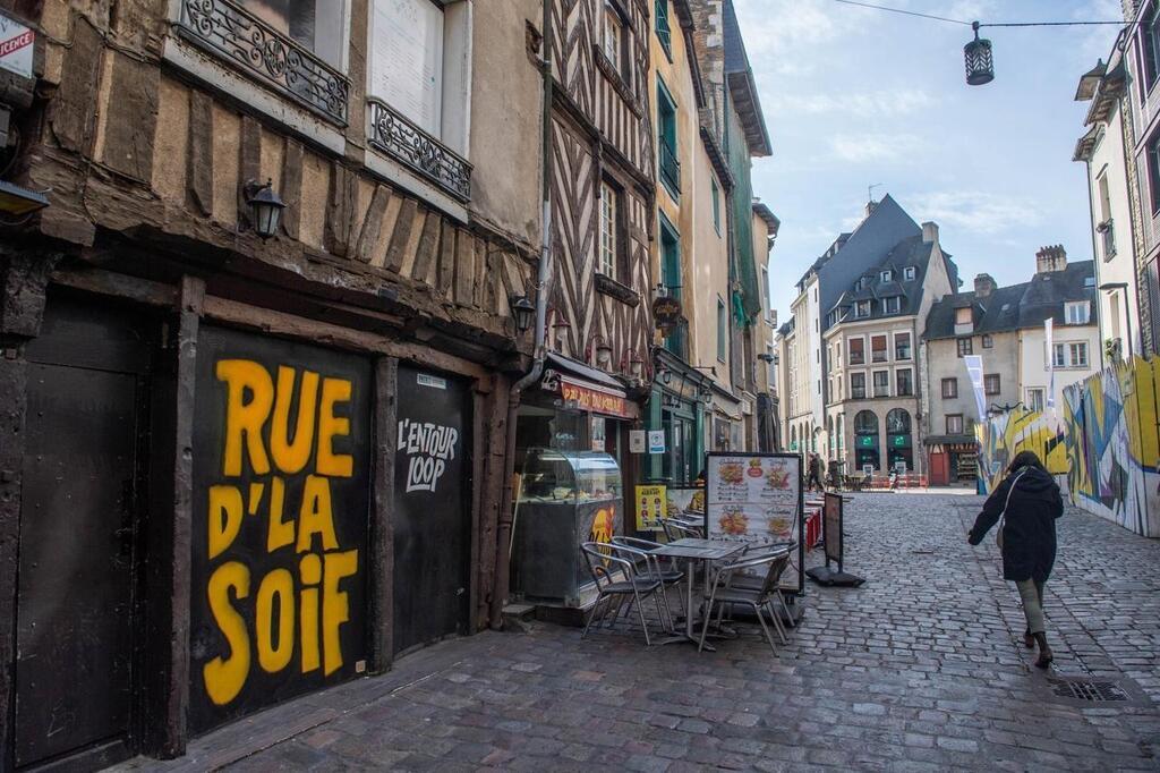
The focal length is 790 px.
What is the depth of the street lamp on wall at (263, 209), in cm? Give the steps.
Endpoints: (269, 178), (269, 239)
Real size ≈ 29.4 cm
Size in the image = 239 - 178 = 61 px
Distance = focal length × real size / size in the image = 790 × 29.4 / 61 = 380.8 cm
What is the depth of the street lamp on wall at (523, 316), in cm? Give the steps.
Endpoints: (518, 295), (526, 331)
Real size ≈ 31.7 cm
Size in the image = √((526 - 518)² + (331 - 295)²) = 37 px
Distance = focal length × real size / size in the image = 790 × 31.7 / 37 = 676.8 cm
